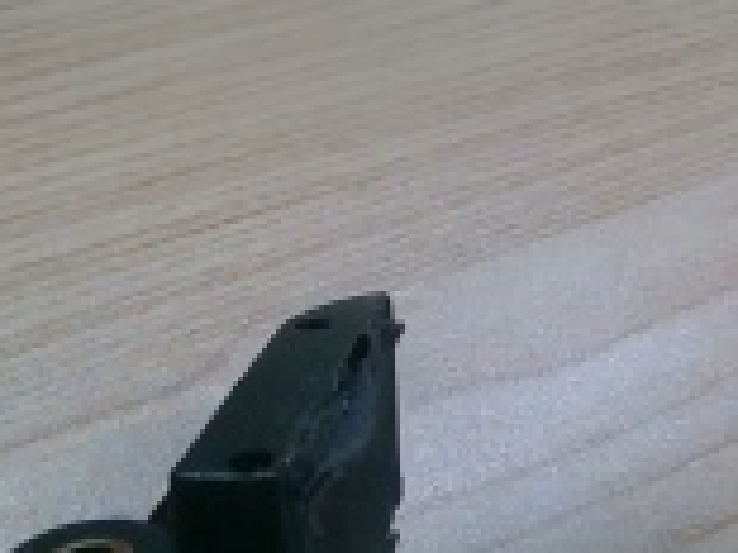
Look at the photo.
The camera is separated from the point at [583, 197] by 0.15 m.
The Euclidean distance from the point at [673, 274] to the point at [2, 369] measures 0.09 m.
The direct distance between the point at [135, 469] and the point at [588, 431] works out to 0.05 m.
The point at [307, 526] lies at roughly 0.07 m from the camera.
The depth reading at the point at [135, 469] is 0.12 m.
